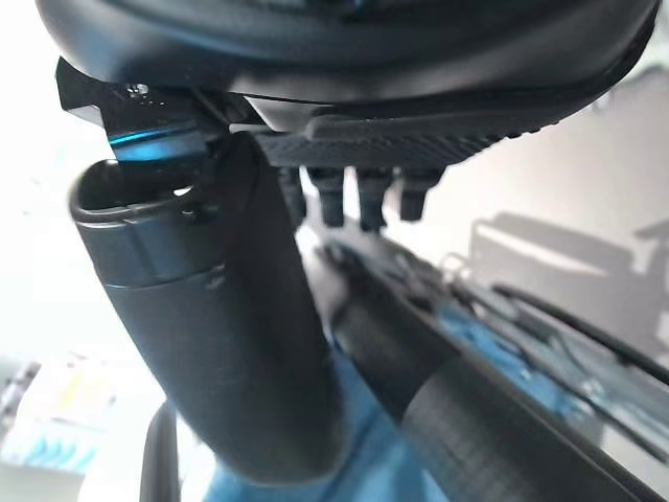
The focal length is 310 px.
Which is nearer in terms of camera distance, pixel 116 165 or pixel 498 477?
pixel 116 165

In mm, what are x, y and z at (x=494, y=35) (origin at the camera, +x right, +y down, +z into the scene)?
(24, -34, 48)

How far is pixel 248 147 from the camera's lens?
70 millimetres

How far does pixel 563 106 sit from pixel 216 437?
4.55 inches

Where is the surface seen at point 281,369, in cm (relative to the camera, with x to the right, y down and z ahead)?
(-1.4, 2.8, 8.2)

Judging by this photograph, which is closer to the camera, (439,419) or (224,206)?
(224,206)

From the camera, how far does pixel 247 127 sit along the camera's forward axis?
7.5cm

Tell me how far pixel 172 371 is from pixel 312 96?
0.069 metres

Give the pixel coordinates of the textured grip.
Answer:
(492,428)

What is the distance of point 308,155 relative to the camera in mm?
89

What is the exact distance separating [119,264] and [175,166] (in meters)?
0.022

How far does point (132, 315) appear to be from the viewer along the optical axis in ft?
0.219

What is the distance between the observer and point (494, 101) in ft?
0.198

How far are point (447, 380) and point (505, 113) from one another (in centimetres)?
7.4

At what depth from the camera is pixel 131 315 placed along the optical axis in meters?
0.067

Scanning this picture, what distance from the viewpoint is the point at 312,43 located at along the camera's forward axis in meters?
0.047

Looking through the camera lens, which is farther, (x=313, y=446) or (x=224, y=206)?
(x=313, y=446)

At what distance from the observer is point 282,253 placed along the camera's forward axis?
80 mm
